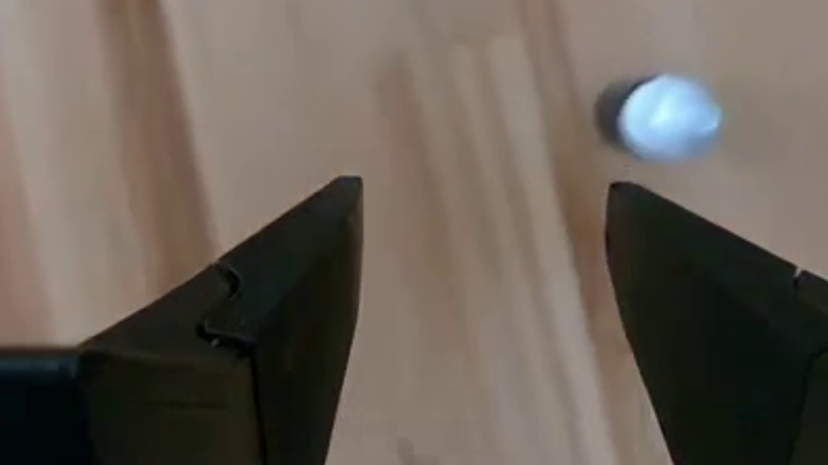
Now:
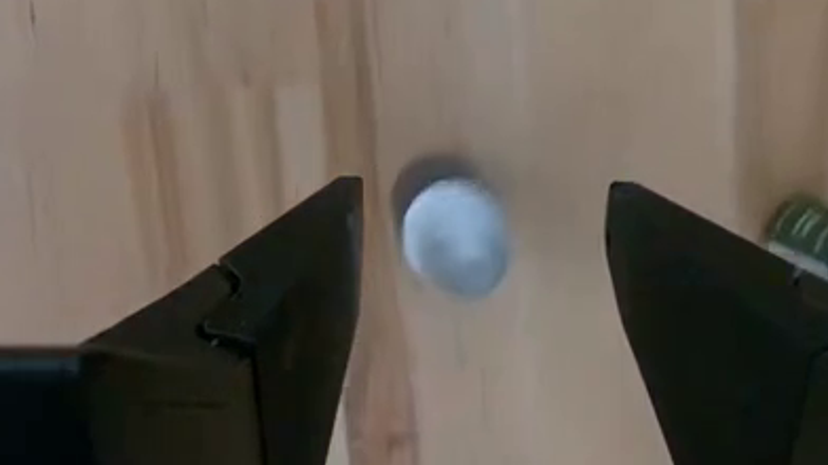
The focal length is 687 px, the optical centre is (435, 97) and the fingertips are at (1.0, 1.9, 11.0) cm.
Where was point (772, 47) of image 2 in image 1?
out of view
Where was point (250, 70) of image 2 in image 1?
[466, 32]
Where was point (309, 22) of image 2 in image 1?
out of view
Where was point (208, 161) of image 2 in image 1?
[442, 106]
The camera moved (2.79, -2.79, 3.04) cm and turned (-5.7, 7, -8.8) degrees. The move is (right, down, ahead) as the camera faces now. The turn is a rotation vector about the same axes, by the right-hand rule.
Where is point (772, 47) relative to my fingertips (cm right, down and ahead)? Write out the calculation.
Match in image 1: out of view, so can't triangulate
Depth ~ 15.3 cm
Right of the camera = (x - centre x) * depth / focal length = (772 - 435) * 15.3 / 687 = 7.5 cm
Down from the camera = (y - centre y) * depth / focal length = (47 - 97) * 15.3 / 687 = -1.1 cm
Offset = (right, down, depth) - fingertips = (7.5, -1.1, 15.3) - (1.0, 1.9, 11.0) = (6.5, -3.0, 4.3) cm
Would the fingertips close on that exact spot? no
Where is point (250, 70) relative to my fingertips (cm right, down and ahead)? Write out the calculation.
Match in image 1: (466, 32)
Lens distortion: small
Without the rotation = (466, 32) rotated by (5.7, -7, 8.8) degrees = (397, -39)
Disparity in x = 397 - 250 = 147 px
Pixels from centre = 397 - 435 = -38 px
Depth = (focal length * move right - pixels from centre * move ahead) / disparity = (687 * 2.79 - (-38) * 3.04) / 147 = (1916.73 - (-115.52)) / 147 = 2032.25 / 147 = 13.8 cm
Right of the camera = (x - centre x) * depth / focal length = (250 - 435) * 13.8 / 687 = -3.7 cm
Down from the camera = (y - centre y) * depth / focal length = (70 - 97) * 13.8 / 687 = -0.5 cm
Offset = (right, down, depth) - fingertips = (-3.7, -0.5, 13.8) - (1.0, 1.9, 11.0) = (-4.7, -2.4, 2.8) cm
Would the fingertips close on that exact spot? no
